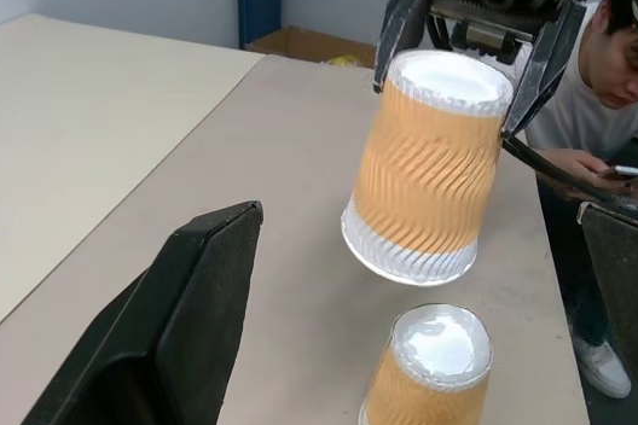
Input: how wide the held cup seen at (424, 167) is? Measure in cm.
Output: 5.9
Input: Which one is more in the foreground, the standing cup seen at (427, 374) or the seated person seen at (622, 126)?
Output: standing cup
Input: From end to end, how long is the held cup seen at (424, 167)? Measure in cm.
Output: 10.8
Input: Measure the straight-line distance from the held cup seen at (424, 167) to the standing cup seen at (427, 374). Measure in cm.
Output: 9.7
